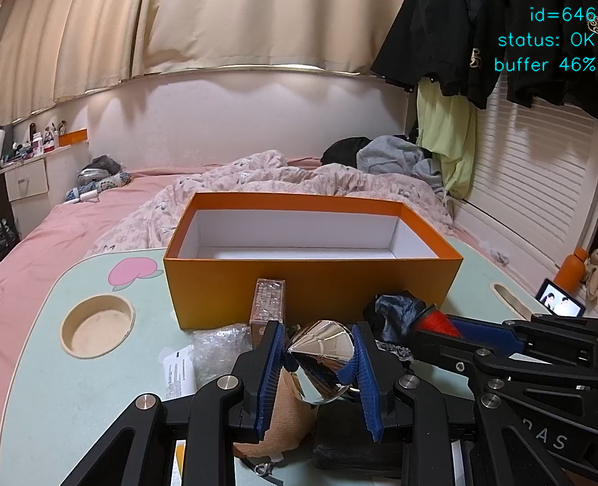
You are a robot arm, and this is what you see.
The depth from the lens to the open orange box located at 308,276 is 18cm.
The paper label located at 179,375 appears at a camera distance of 15cm.
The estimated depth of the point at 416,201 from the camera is 97cm.
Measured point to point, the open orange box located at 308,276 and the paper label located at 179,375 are 11cm apart.
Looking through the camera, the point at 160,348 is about 18cm away.
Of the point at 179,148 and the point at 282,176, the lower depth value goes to the point at 282,176.
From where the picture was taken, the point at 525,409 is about 5cm away.
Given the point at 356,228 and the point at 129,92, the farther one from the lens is the point at 129,92.
